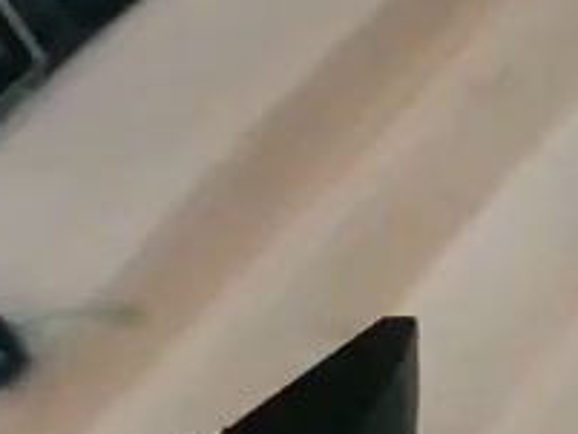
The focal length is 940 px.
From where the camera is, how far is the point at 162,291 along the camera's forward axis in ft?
1.010

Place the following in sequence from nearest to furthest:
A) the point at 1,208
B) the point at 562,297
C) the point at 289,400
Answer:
the point at 289,400 → the point at 562,297 → the point at 1,208

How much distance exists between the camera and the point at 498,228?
0.305 metres

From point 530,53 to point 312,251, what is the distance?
10.7 centimetres

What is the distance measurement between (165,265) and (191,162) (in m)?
0.036

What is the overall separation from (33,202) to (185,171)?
0.156ft

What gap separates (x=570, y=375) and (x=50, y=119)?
0.622 feet

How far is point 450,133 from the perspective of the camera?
31.9 cm

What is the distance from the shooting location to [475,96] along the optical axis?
32.3 cm

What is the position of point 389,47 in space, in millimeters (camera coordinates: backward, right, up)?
(-333, 36, 60)

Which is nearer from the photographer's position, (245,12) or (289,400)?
(289,400)

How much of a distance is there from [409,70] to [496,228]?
0.215 ft

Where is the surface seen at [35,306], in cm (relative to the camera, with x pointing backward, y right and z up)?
(-30.9, -7.4, -2.7)

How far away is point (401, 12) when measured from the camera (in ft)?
1.107

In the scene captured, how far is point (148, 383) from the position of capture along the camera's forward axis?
298mm

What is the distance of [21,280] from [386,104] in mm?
128

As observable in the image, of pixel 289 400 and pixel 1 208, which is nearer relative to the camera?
pixel 289 400

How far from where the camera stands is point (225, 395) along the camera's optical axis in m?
0.294

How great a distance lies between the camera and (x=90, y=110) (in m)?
0.333

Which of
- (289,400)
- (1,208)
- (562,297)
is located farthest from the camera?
(1,208)

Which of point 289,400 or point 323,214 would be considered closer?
point 289,400

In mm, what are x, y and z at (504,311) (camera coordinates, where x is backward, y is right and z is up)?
(-295, 69, -31)

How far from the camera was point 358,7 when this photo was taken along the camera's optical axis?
340mm
